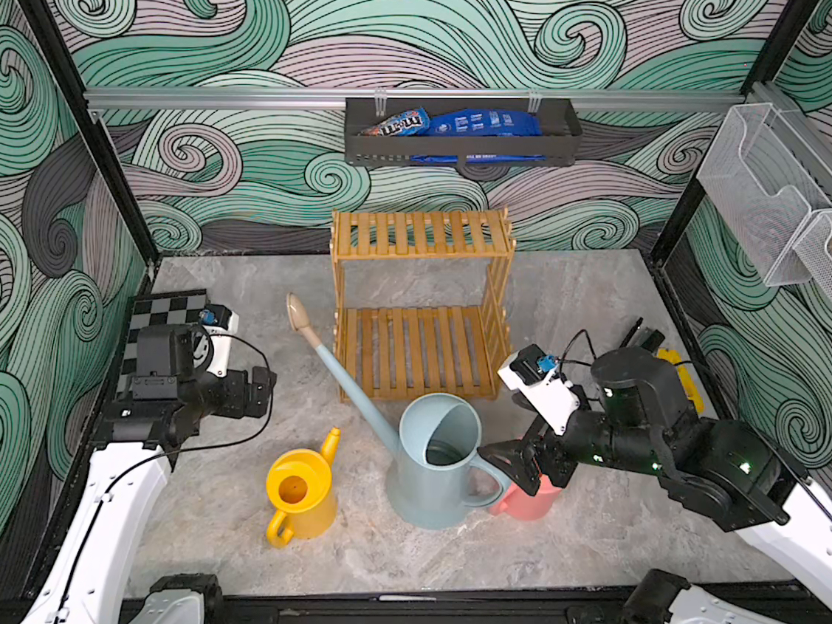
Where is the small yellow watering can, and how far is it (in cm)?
(302, 498), 75.9 cm
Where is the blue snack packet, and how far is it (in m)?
(524, 122), 0.940 m
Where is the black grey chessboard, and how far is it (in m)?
(182, 309), 1.088 m
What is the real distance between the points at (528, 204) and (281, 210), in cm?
55.2
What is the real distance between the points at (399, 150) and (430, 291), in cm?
35.5
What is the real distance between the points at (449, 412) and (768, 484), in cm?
37.2
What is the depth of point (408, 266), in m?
1.217
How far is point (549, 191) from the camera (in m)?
1.153
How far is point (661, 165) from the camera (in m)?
1.101
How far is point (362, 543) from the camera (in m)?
0.835
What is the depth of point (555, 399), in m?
0.564
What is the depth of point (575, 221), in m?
1.212
